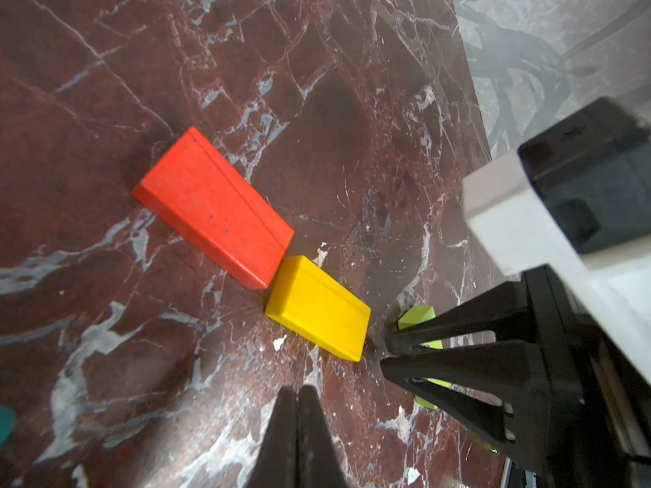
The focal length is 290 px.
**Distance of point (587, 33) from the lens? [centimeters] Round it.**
About 43 cm

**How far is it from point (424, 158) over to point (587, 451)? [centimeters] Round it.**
About 22 cm

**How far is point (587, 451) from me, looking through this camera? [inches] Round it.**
About 5 in

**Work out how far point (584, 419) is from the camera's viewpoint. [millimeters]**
About 130 mm

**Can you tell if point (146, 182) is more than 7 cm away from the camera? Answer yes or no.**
Yes

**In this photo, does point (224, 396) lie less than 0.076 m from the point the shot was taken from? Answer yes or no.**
No

